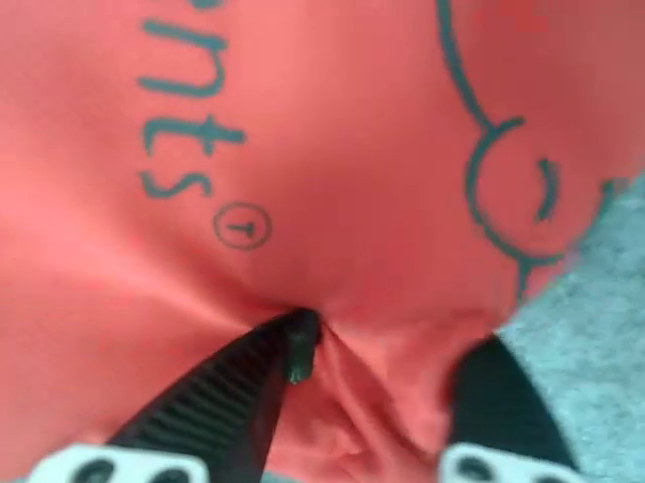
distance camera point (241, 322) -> 12.9 centimetres, roughly.
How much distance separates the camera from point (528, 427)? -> Point (528, 427) sits about 8.5 centimetres away.
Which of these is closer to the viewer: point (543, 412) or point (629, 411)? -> Point (543, 412), it seems.
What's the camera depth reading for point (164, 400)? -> 9.0 centimetres.
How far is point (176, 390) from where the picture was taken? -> About 9.2 centimetres from the camera.
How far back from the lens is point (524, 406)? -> Estimated at 9.0 centimetres.
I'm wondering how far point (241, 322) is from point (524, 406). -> It's about 7.5 centimetres.
